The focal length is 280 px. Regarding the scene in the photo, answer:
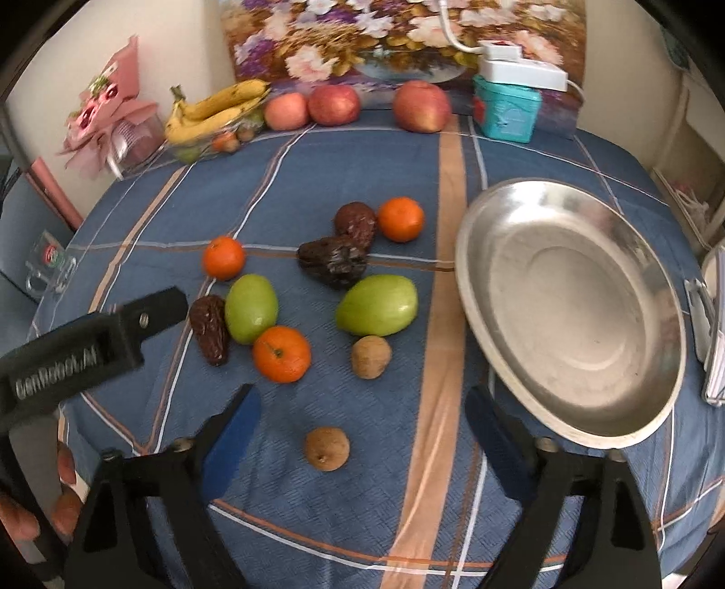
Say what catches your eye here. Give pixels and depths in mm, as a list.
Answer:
- green fruit [250, 308]: 172 mm
- wrinkled date [210, 327]: 179 mm
- steel plate [567, 227]: 204 mm
- blue cloth [317, 181]: 268 mm

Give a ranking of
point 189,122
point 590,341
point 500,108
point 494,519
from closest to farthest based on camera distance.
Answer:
point 494,519
point 590,341
point 500,108
point 189,122

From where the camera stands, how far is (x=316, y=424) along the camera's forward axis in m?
0.161

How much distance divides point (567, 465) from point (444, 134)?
1.191 ft

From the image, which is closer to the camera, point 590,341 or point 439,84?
point 590,341

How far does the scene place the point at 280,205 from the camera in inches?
10.20

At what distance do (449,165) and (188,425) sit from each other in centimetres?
33.6

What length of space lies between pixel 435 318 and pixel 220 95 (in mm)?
451

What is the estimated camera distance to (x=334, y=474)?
145 mm

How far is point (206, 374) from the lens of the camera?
0.606 feet

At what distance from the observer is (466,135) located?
0.946 feet

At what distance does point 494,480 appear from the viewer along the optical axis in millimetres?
129

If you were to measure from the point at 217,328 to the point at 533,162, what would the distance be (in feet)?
1.217

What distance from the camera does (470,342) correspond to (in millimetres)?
173

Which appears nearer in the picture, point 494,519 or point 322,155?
point 494,519

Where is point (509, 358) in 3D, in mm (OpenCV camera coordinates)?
(95, 30, 159)

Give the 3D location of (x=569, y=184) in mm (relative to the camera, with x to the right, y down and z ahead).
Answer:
(201, -122, 192)

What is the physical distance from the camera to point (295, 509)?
135 mm
